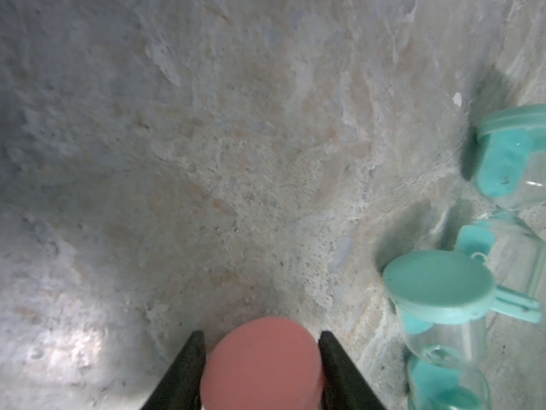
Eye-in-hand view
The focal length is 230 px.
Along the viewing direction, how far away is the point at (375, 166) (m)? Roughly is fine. 0.13 m
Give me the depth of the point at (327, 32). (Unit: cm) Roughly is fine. 11 cm
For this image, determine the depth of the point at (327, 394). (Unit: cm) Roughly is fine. 8 cm
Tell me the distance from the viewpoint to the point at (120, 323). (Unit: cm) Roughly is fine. 9 cm
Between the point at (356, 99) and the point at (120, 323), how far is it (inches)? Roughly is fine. 6 in
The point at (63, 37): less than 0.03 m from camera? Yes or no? no
